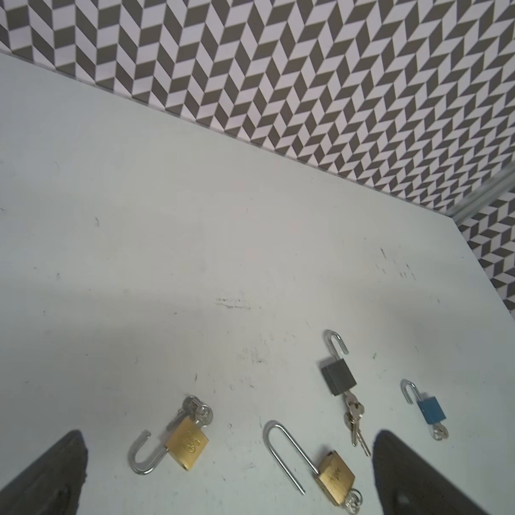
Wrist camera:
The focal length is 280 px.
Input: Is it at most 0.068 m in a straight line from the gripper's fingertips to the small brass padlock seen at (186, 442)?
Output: No
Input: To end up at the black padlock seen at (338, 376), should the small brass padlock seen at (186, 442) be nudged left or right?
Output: right
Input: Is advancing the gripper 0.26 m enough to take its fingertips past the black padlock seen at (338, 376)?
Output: Yes
